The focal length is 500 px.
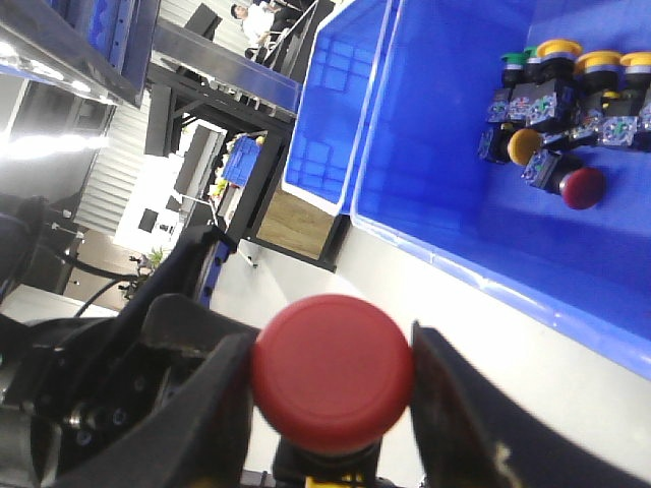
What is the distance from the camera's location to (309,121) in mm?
1044

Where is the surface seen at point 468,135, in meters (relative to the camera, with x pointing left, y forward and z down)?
(-0.166, 0.596, -0.116)

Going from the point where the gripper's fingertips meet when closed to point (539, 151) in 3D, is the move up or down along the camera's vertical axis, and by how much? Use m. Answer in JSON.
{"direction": "up", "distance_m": 0.113}

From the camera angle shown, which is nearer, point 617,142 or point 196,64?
point 617,142

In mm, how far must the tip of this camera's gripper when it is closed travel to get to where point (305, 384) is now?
21

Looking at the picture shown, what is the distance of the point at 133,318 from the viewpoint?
20.3 cm

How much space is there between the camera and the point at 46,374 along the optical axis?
6.68 inches

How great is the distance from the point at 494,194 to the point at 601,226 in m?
0.167

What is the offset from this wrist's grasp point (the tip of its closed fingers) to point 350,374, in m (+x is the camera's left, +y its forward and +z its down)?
(-0.003, -0.019, -0.004)

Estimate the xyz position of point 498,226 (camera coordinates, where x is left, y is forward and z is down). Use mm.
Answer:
(-195, 574, -8)

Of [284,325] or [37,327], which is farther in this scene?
[37,327]

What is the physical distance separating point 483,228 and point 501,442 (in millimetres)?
555

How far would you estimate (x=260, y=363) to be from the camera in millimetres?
100

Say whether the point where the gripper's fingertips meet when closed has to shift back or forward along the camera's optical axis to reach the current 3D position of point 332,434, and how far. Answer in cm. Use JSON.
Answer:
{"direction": "back", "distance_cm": 2.4}

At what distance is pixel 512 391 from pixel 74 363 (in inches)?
18.91

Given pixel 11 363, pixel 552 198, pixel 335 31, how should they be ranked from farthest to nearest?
pixel 335 31 → pixel 552 198 → pixel 11 363

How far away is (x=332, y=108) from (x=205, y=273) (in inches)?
34.17

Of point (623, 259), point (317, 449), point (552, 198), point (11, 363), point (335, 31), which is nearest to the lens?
point (317, 449)

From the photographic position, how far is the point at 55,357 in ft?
0.573

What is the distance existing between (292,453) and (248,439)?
0.614 ft

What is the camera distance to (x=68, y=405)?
0.172m

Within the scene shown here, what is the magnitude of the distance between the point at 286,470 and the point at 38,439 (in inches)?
6.11

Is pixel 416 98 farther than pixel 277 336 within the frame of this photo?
Yes

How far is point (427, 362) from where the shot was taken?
99 mm

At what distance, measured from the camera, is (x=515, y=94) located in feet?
1.815

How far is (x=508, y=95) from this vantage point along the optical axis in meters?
0.568

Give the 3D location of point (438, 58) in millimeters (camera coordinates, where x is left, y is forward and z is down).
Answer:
(-125, 572, -200)
